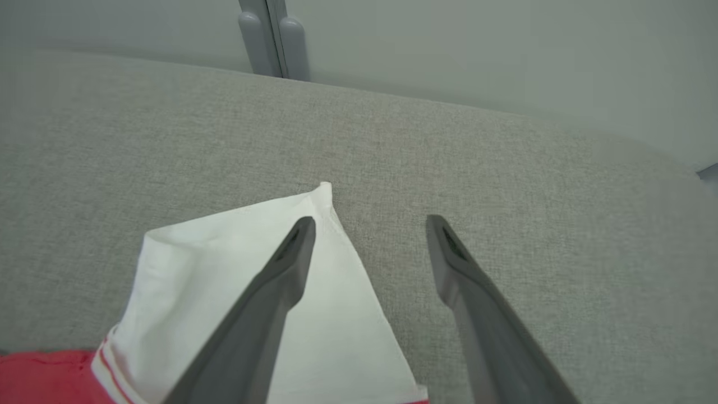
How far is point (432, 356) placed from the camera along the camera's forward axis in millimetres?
150

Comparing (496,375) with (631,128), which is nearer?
(496,375)

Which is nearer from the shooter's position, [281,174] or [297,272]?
[297,272]

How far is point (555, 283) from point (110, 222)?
0.28 m

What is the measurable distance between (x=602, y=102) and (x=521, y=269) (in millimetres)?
502

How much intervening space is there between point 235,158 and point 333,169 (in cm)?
6.6

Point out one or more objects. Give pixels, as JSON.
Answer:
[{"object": "white sleeve", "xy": [196, 263]}]

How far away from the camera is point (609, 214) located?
20.8 cm

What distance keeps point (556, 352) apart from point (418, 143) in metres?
0.16

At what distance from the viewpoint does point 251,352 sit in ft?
0.20

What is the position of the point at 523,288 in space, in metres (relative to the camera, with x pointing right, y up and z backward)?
(0.104, -0.055, -0.173)

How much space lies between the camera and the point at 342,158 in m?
0.20

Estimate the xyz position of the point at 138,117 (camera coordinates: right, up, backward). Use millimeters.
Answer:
(-156, 60, -193)

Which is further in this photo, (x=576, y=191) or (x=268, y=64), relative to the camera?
(x=268, y=64)

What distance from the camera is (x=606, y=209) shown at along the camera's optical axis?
0.21 metres

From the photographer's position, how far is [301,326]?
5.75 inches

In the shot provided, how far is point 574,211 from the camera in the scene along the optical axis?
0.666ft

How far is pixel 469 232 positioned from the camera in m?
0.18
